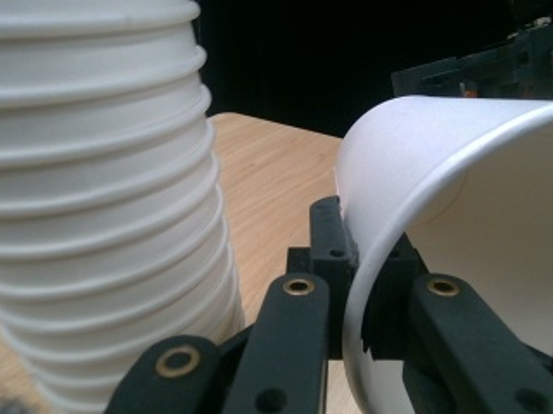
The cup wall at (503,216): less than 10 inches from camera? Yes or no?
Yes
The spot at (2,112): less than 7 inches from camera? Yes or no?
Yes
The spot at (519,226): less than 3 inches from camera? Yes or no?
No
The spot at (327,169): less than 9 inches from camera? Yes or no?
No
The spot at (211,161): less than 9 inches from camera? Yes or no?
Yes
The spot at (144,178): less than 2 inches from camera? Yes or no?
No
